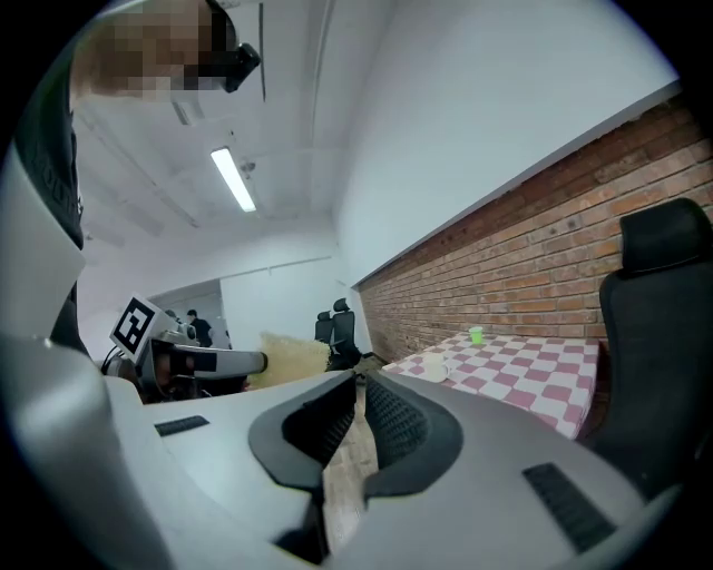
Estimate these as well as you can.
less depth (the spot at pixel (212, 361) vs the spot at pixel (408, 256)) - the spot at pixel (212, 361)
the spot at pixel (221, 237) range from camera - 2.8 meters
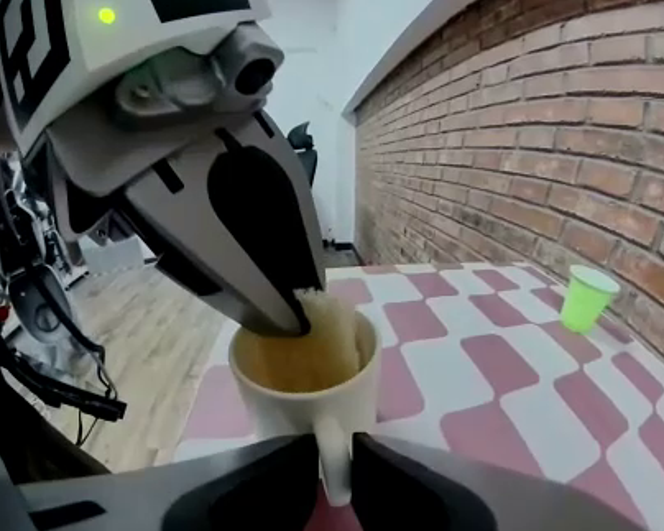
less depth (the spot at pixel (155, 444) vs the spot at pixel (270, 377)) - the spot at pixel (270, 377)
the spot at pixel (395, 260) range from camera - 1.5 meters
